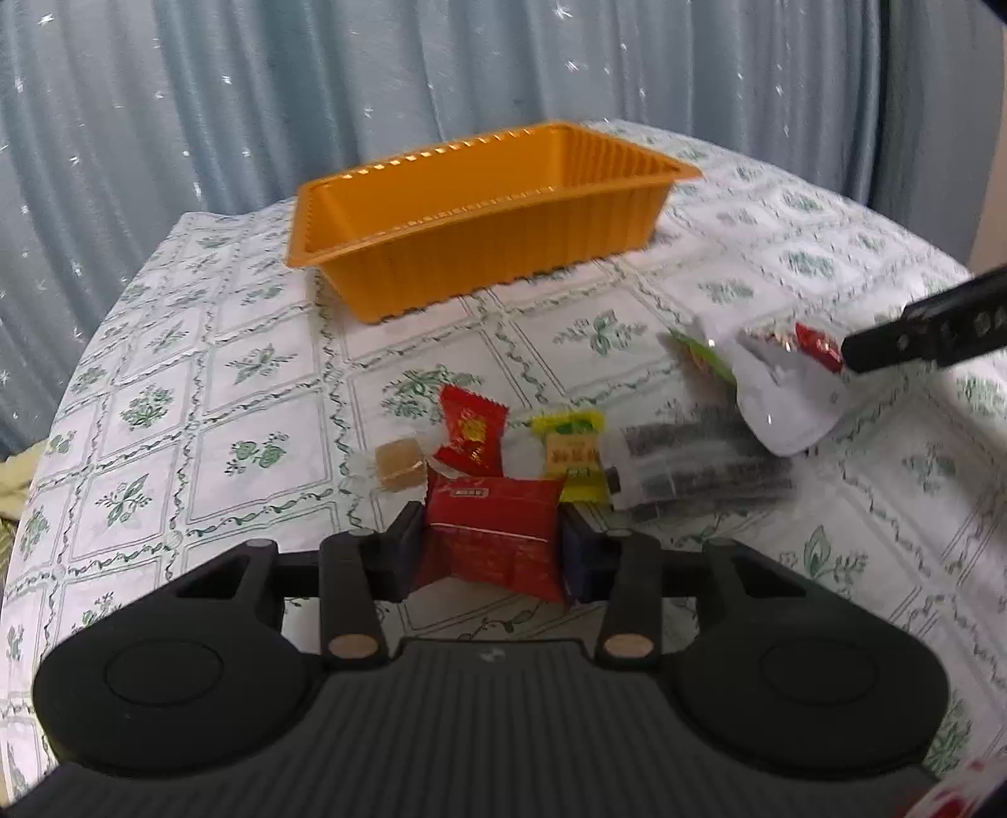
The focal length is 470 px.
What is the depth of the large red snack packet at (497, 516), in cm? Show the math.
Actual span: about 3.4 cm
Edges: (492, 583), (501, 477)
Span in the image = sqrt((501 - 492)^2 + (583 - 477)^2) = 106 px
Depth = focal length * actual span / span in the image = 470 * 3.4 / 106 = 15.1 cm
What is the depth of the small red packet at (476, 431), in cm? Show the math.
Actual span: about 2.5 cm
Edges: (446, 429), (503, 434)
Span in the image = sqrt((503 - 446)^2 + (434 - 429)^2) = 57 px
Depth = focal length * actual span / span in the image = 470 * 2.5 / 57 = 20.6 cm
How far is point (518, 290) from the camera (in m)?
0.305
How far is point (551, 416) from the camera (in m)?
0.212
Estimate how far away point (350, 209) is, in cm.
39.4
